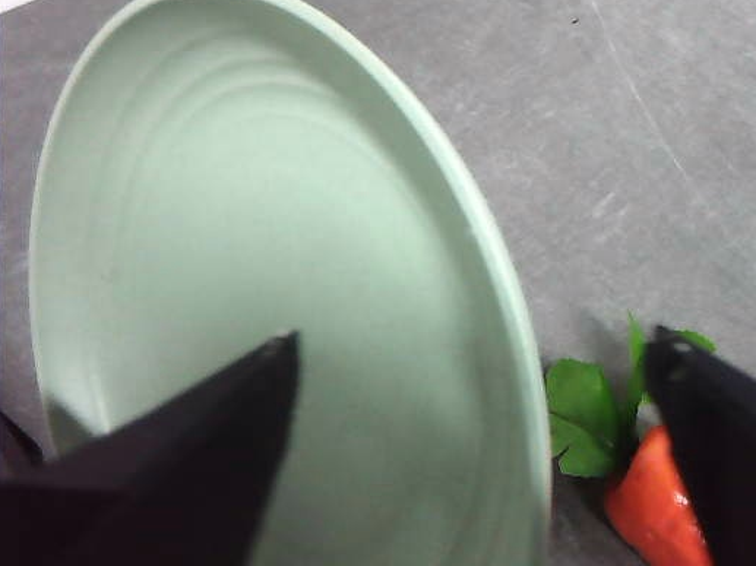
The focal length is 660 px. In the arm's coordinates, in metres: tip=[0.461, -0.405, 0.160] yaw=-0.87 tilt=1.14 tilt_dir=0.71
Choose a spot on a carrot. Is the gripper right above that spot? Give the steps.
Carrot: pixel (654, 517)
Going straight down, the gripper lands at: (477, 395)
Offset right in the image ≈ 0.054 m
Offset up in the image ≈ 0.008 m (measured parallel to the ground, though from here the point appears below the landing spot)
Image right, in the arm's axes = (cos(yaw), sin(yaw)) = (cos(-0.87), sin(-0.87)) = (0.645, -0.764)
Image up, in the arm's axes = (-sin(yaw), cos(yaw)) = (0.764, 0.645)
Move = offset right × image right + offset up × image up = 0.054 × (0.645, -0.764) + 0.008 × (0.764, 0.645) = (0.041, -0.036) m
New position = tip + move = (0.461, -0.405) + (0.041, -0.036) = (0.502, -0.441) m
Length of the move = √(0.041² + (-0.036)²) = 0.055 m
Lined up (within 0.02 m)? 0.055 ≥ 0.02, so no
